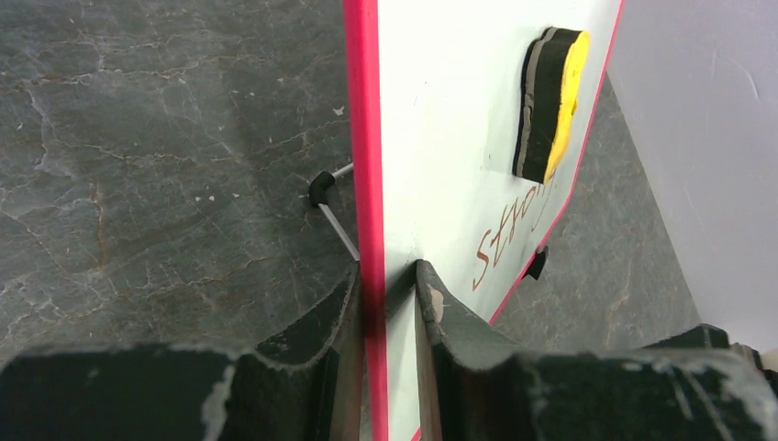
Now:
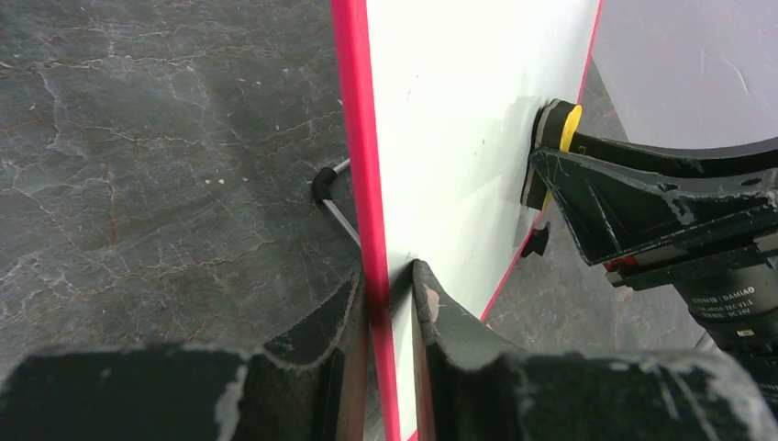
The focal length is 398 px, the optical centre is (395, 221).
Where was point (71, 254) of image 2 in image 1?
[58, 277]
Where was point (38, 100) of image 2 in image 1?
[26, 119]
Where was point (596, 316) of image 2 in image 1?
[589, 325]
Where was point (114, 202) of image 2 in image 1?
[102, 223]
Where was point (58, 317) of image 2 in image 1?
[44, 341]
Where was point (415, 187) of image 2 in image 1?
[395, 237]
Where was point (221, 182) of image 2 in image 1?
[211, 199]
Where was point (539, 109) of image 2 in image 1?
hidden
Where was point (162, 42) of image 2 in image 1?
[154, 54]
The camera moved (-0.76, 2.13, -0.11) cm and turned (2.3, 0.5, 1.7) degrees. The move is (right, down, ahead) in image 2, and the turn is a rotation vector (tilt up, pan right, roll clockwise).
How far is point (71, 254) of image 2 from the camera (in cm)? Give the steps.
Same point in image 1: (58, 277)
Lens distortion: small
Corrected for the turn = (58, 277) rotated by (-2.3, -0.5, -1.7) degrees = (52, 304)
Shift in y = 304 - 254 = 50 px
Pixels from centre = 304 - 221 = 83 px
Depth = (focal length * move down - pixels from centre * move ahead) / shift = (398 * 2.13 - 83 * (-0.11)) / 50 = (847.74 - (-9.13)) / 50 = 856.87 / 50 = 17.1 cm
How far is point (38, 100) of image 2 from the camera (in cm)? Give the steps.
Same point in image 1: (26, 119)
Lens distortion: small
Corrected for the turn = (26, 119) rotated by (-2.3, -0.5, -1.7) degrees = (20, 146)
Shift in y = 146 - 100 = 46 px
Pixels from centre = 146 - 221 = -75 px
Depth = (focal length * move down - pixels from centre * move ahead) / shift = (398 * 2.13 - (-75) * (-0.11)) / 46 = (847.74 - 8.25) / 46 = 839.49 / 46 = 18.2 cm
